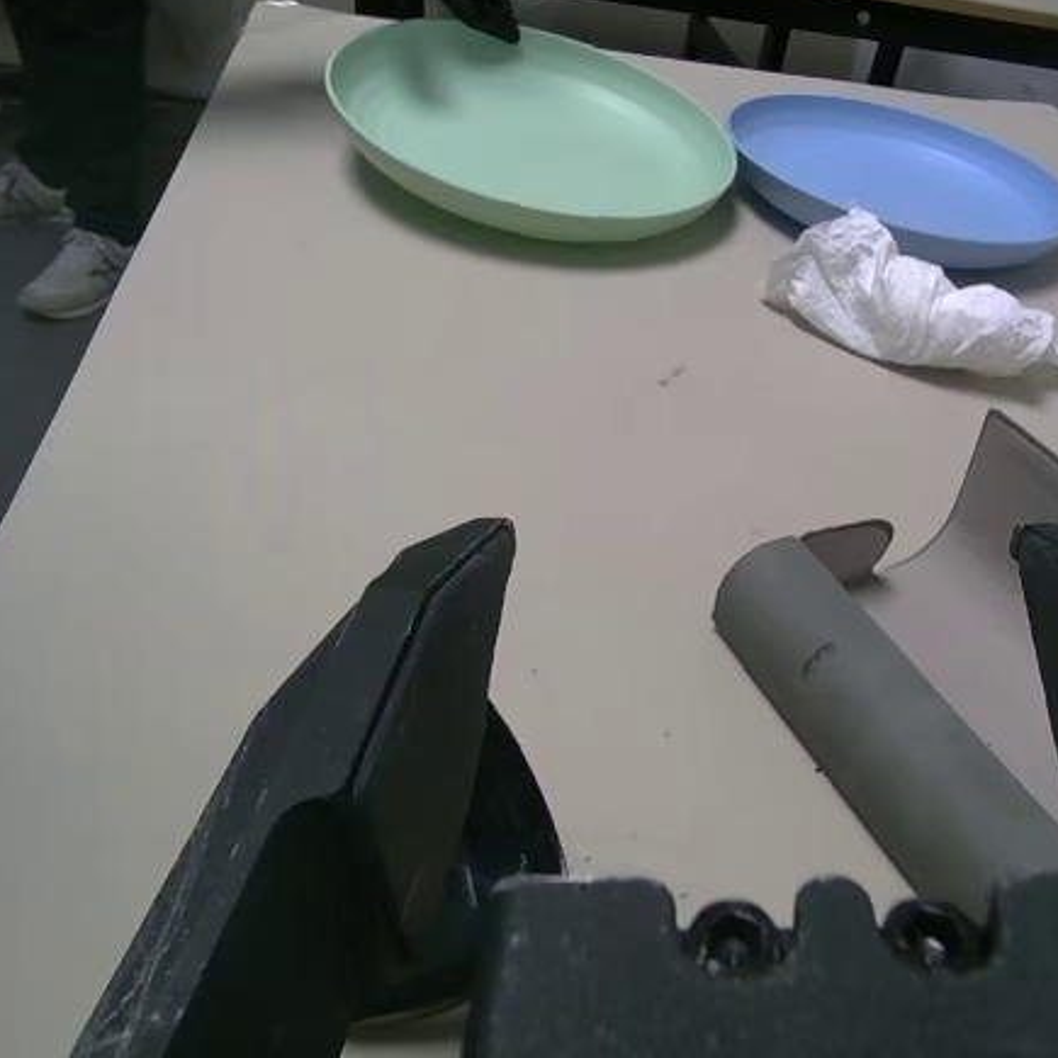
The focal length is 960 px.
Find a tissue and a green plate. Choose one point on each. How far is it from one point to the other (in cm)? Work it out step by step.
Tissue: pixel (888, 305), depth ≈ 36.8 cm
Green plate: pixel (548, 139), depth ≈ 48.7 cm
Gap across the image ≈ 17.9 cm
Depth gap = 48.7 - 36.8 = 11.9 cm
Distance = √(gap across the image² + depth gap²) = √(17.9² + 11.9²) = 21.5 cm
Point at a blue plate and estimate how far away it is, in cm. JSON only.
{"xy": [964, 205], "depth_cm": 51.8}
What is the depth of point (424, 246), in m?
0.37
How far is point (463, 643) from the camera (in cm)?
10.3
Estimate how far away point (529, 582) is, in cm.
24.4
